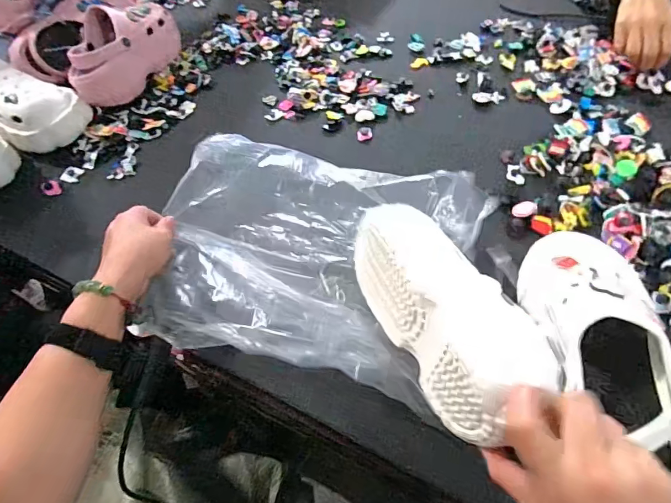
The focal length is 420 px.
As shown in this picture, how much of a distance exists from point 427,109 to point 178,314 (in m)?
0.477

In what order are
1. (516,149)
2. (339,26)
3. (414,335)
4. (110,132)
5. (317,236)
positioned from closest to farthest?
(414,335), (317,236), (516,149), (110,132), (339,26)

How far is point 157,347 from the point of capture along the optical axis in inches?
16.08

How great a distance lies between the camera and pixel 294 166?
0.501 meters

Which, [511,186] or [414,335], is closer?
[414,335]

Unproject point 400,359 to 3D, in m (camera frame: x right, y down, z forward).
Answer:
(0.061, 0.103, 0.399)

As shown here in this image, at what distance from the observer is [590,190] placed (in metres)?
0.523

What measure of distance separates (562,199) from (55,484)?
0.586 m

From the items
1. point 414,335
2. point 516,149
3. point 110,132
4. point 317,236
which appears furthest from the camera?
point 110,132

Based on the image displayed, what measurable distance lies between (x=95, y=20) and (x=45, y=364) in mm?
622

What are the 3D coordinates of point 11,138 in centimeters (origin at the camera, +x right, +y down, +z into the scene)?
(-47.7, -16.6, 61.4)

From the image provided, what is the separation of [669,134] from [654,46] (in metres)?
0.153

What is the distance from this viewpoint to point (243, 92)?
719 millimetres

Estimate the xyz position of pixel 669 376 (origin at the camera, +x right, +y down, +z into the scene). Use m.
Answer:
(0.248, 0.093, 0.316)

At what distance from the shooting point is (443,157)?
23.40 inches

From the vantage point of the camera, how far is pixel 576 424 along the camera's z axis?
10.13 inches

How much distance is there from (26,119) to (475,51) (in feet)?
2.360

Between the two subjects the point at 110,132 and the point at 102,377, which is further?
the point at 110,132

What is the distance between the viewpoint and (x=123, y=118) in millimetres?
687

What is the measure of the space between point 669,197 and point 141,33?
80.3 cm

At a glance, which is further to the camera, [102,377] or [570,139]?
[570,139]

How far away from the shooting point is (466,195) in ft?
1.572

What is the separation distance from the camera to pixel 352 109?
665mm
